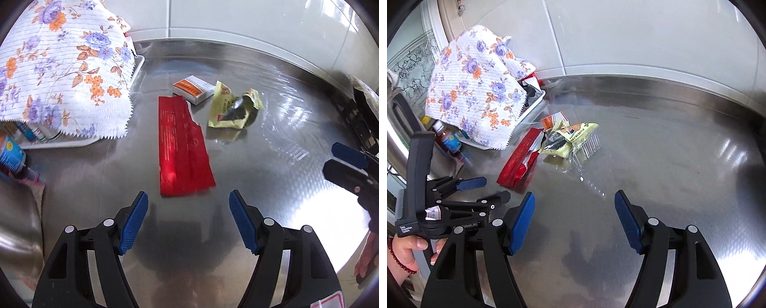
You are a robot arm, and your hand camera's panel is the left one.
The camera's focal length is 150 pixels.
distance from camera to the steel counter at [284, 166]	16.7 cm
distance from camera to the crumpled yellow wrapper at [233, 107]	16.4 cm
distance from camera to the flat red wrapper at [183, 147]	15.7 cm
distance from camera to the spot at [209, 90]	20.5 cm
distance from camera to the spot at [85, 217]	12.0 cm
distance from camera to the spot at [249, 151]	17.5 cm
